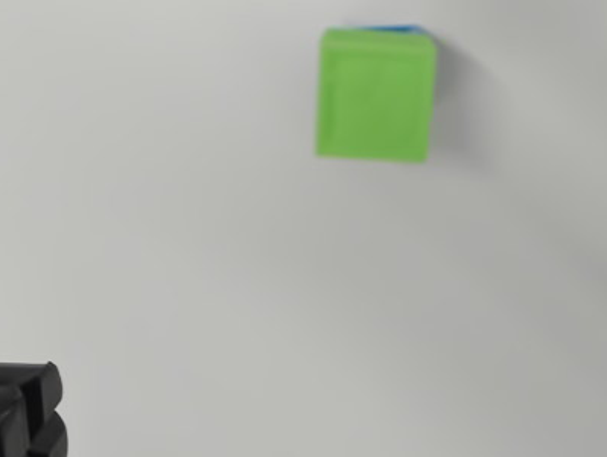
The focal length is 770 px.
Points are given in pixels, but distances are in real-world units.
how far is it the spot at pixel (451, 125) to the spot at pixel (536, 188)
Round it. ~7cm.
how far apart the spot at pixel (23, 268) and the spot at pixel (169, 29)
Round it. ~18cm.
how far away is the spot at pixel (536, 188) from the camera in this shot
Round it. ~47cm.
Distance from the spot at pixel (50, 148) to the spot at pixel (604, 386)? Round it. ~39cm.
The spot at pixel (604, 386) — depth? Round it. ~50cm.
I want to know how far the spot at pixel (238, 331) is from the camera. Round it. ~52cm.
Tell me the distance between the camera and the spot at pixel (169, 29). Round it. ~46cm.
